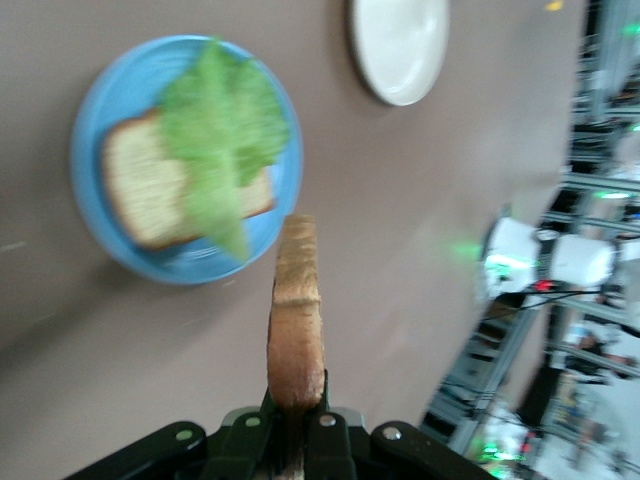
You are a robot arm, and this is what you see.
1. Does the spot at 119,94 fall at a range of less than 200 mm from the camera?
no
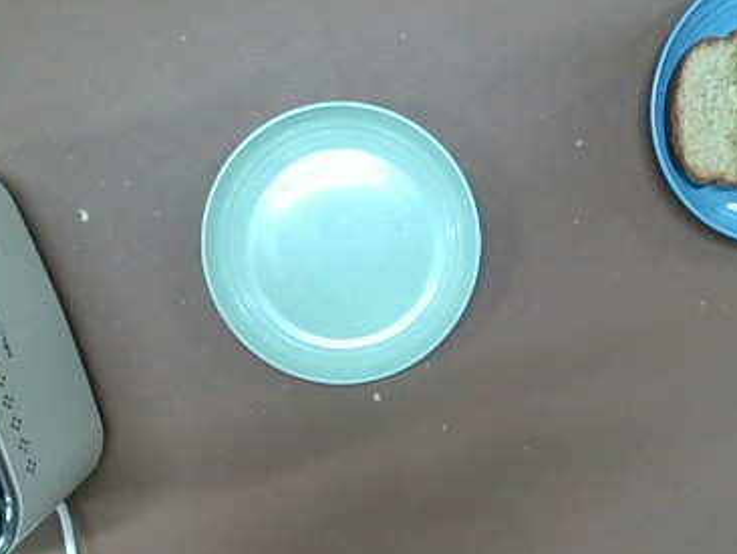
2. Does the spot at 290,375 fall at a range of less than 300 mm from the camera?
no
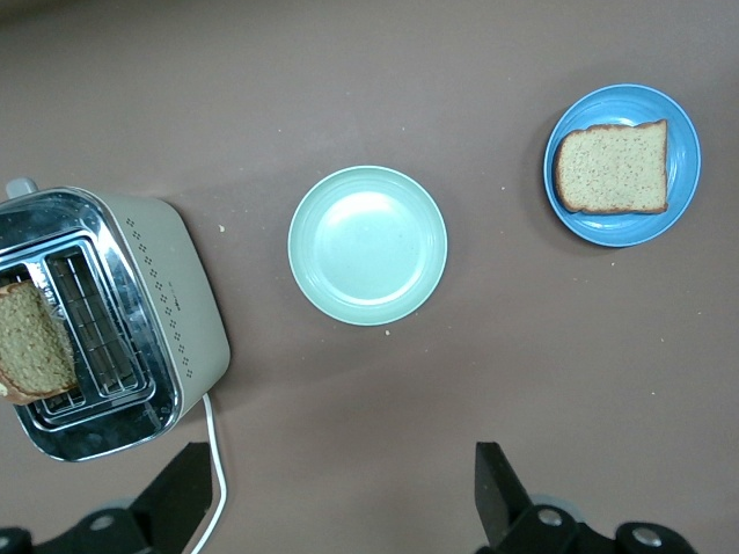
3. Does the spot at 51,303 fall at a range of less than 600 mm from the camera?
yes
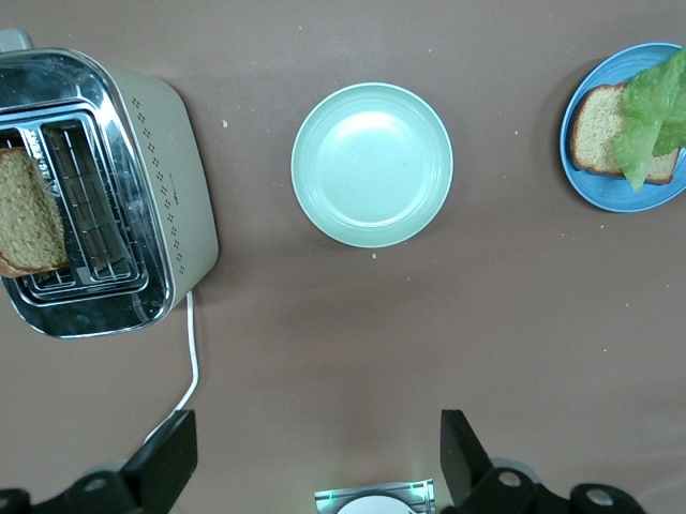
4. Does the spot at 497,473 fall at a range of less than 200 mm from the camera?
yes
